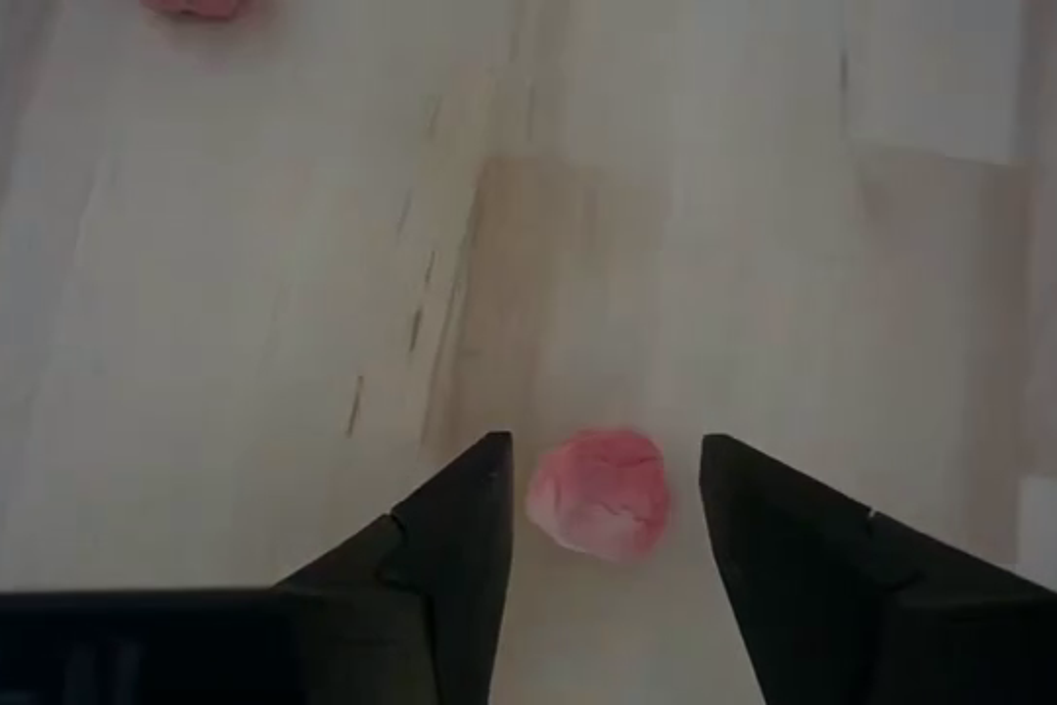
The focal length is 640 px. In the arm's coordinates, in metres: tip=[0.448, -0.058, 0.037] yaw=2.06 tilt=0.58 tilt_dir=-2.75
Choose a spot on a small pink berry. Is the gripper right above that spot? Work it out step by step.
Small pink berry: pixel (597, 496)
Spot straight below the gripper: (592, 475)
Error right in the picture ≈ 0.000 m
Error up in the picture ≈ -0.004 m
Picture right, in the arm's axes = (cos(yaw), sin(yaw)) = (cos(2.06), sin(2.06)) = (-0.470, 0.883)
Picture up, in the arm's axes = (-sin(yaw), cos(yaw)) = (-0.883, -0.470)
Move = error right · picture right + error up · picture up = 0.000 · (-0.470, 0.883) + (-0.004) · (-0.883, -0.470) = (0.004, 0.002) m
Target = tip + move = (0.448, -0.058) + (0.004, 0.002) = (0.452, -0.056) m
Length of the move = √(0.004² + 0.002²) = 0.004 m
Lined up (within 0.02 m)? 0.004 < 0.02, so yes
